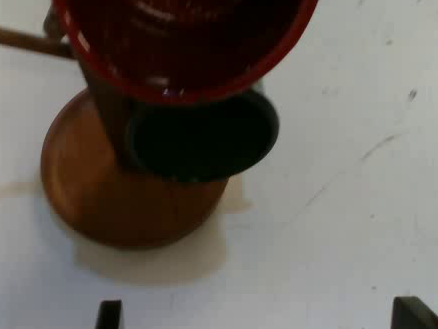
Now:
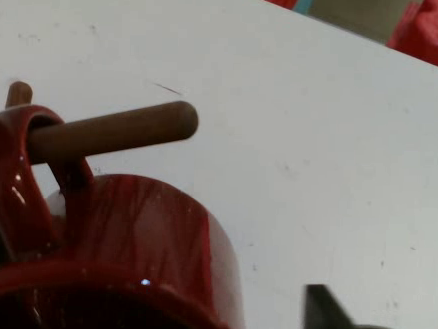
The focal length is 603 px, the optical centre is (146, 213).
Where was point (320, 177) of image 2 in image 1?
out of view
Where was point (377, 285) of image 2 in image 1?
out of view
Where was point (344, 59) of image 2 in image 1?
out of view
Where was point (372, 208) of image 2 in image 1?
out of view
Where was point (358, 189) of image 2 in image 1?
out of view
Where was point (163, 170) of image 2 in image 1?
out of view
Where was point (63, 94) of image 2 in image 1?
out of view
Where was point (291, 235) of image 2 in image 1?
out of view
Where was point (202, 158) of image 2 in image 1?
out of view
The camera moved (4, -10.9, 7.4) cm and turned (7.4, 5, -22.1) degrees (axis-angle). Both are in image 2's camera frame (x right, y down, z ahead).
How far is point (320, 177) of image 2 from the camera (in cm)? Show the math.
Match in image 1: out of view, so can't triangulate
Depth by eye: about 51.9 cm
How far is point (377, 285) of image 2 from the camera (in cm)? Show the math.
Match in image 1: out of view, so can't triangulate
Depth by eye: about 46.6 cm
